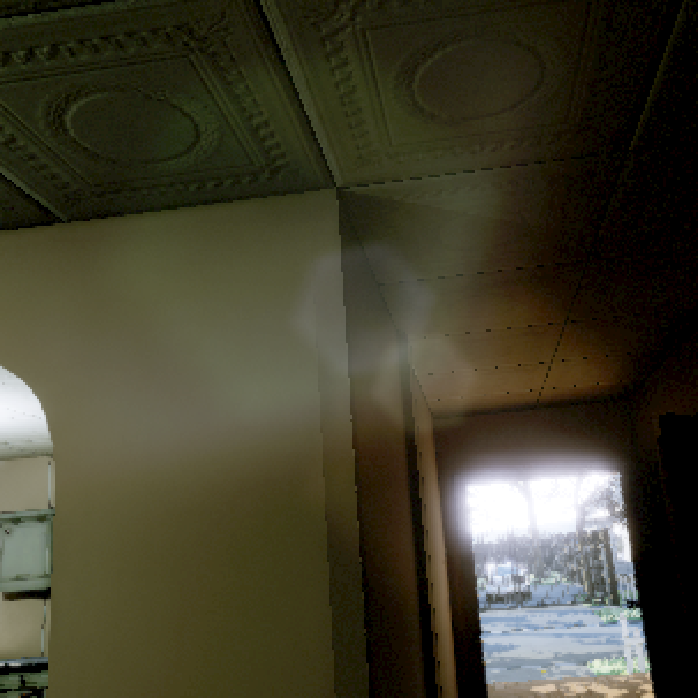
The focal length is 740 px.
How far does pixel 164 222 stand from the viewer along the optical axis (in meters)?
2.69

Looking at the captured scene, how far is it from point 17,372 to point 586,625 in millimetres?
22323

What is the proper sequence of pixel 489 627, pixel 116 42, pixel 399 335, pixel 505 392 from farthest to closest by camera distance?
pixel 489 627
pixel 505 392
pixel 399 335
pixel 116 42

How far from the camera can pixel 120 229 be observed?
2710 mm

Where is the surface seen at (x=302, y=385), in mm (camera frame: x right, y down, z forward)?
(-143, 123, 2437)

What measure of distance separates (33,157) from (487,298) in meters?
2.29

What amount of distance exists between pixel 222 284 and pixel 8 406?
3.65 metres

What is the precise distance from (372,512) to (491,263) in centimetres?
136

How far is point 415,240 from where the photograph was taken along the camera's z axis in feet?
10.1

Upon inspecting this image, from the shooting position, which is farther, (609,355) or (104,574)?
(609,355)

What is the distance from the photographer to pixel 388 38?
6.07ft

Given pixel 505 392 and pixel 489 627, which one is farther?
pixel 489 627

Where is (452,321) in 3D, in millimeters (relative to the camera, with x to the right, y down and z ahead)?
(606, -154, 4187)

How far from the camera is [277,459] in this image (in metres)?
2.39

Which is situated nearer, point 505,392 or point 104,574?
point 104,574

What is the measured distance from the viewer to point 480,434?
7125 millimetres

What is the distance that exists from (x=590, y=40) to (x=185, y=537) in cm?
188

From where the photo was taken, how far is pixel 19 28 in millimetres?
1778

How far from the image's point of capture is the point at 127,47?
1.85m

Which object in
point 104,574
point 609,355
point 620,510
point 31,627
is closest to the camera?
point 104,574

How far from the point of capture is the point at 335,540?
2288mm

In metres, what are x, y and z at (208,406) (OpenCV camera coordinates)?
(-0.46, 0.19, 2.48)

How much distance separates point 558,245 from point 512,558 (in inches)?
992
